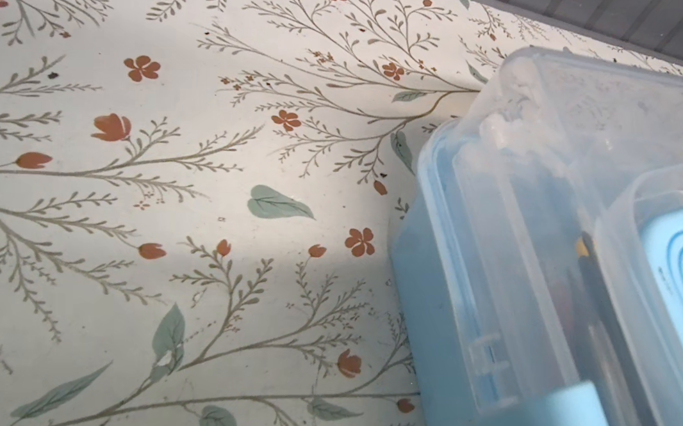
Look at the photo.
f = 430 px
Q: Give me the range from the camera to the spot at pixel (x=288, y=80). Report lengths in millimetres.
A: The depth is 280 millimetres.
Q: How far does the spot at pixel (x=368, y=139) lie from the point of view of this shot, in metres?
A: The spot at pixel (x=368, y=139) sits about 0.270 metres away.
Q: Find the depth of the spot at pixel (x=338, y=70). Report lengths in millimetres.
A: Looks like 294 millimetres.
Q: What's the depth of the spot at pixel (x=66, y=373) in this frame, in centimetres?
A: 18.4 centimetres.
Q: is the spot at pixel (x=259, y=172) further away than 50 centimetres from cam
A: no
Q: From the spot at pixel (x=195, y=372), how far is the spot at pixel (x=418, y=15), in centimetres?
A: About 28.7 centimetres.
